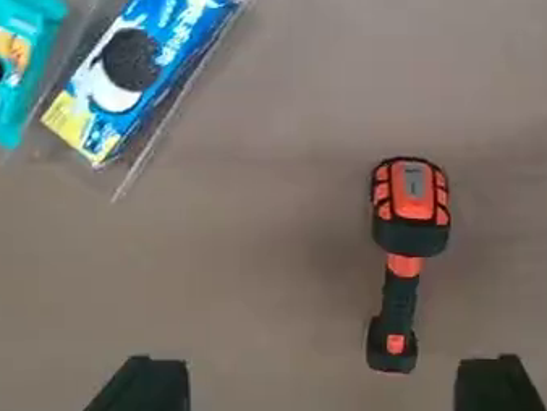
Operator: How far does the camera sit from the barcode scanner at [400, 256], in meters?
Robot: 0.55
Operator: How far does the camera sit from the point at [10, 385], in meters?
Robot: 0.72
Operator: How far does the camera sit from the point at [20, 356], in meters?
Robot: 0.71
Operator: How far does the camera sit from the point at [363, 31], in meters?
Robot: 0.57
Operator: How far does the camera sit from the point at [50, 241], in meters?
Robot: 0.67
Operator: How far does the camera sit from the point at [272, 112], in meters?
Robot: 0.60
